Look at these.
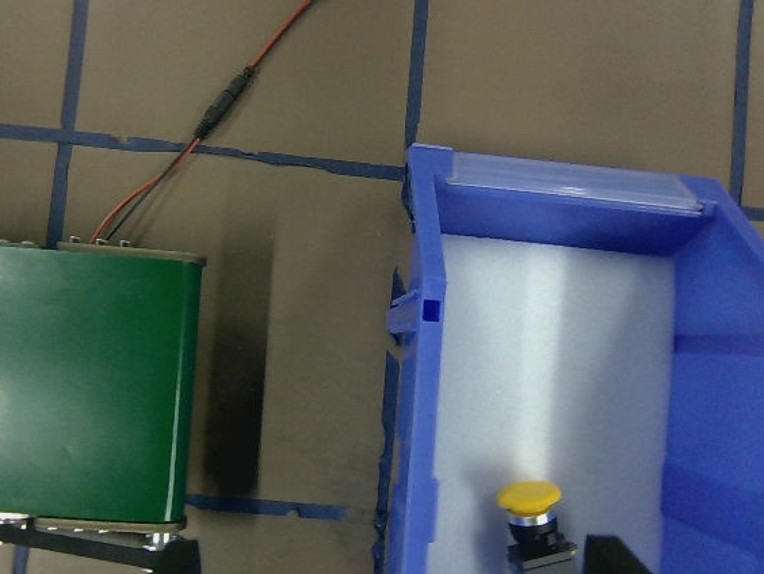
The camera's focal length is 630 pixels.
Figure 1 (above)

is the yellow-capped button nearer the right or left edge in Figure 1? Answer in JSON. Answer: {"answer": "right"}
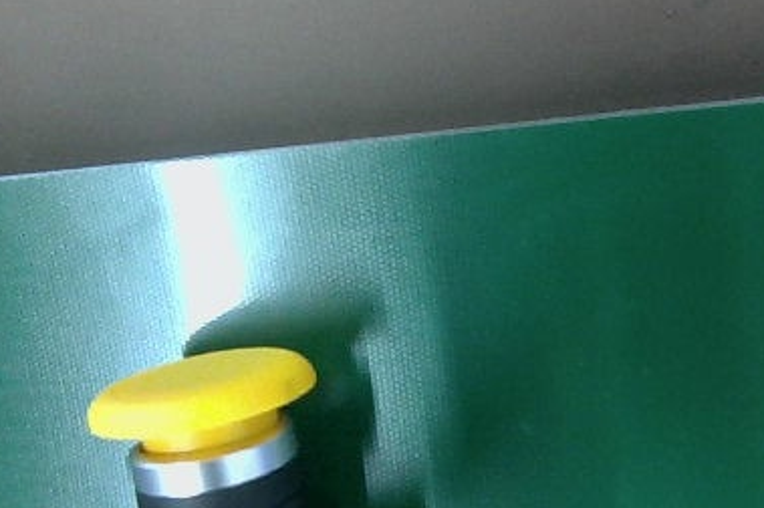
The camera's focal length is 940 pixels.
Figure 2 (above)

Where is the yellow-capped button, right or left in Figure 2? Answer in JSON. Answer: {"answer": "left"}
